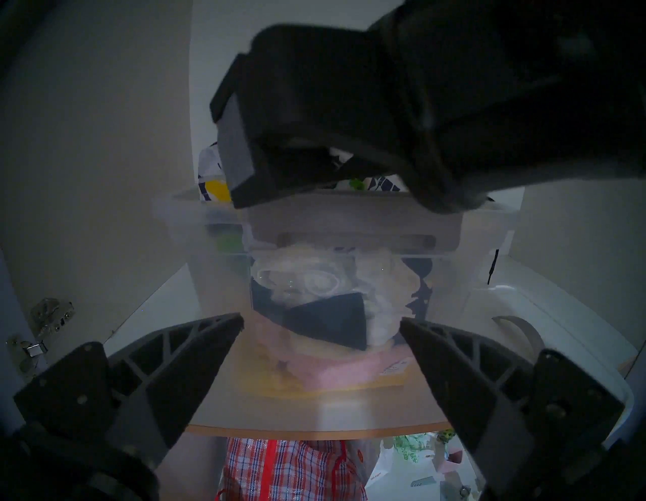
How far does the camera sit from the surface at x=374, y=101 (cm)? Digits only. 6.1
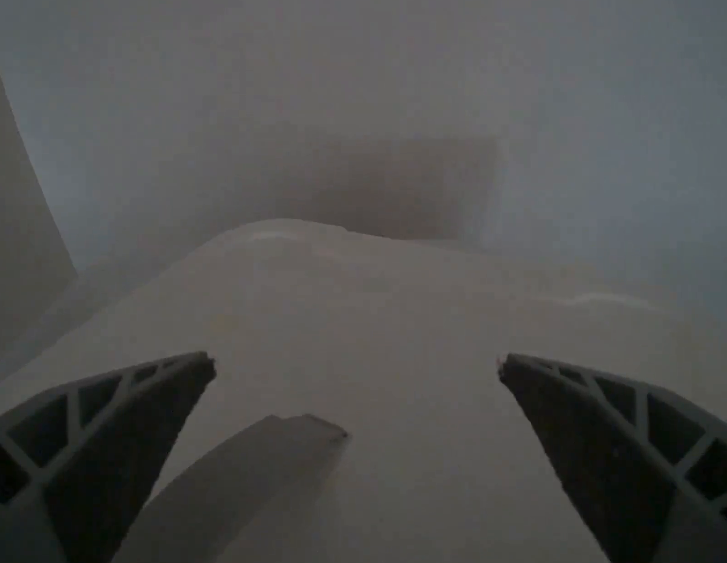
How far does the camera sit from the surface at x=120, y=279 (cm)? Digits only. 50.1
